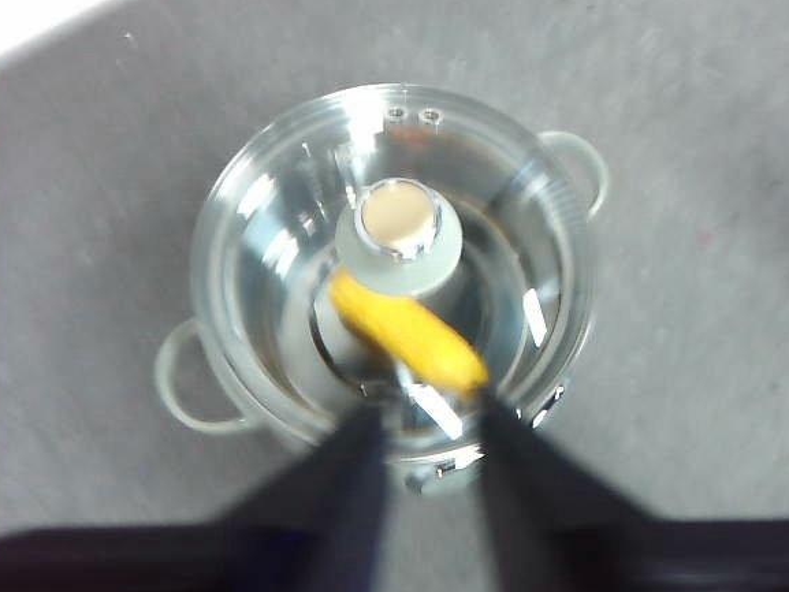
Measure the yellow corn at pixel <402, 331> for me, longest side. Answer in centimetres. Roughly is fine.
12 cm

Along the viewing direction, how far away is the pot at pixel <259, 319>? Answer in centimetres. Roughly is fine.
39 cm

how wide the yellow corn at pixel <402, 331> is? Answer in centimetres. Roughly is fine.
4 cm

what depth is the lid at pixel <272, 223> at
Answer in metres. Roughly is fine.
0.41 m

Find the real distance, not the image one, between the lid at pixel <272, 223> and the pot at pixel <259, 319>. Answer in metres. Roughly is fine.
0.06 m

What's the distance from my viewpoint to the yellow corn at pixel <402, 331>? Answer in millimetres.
412 mm

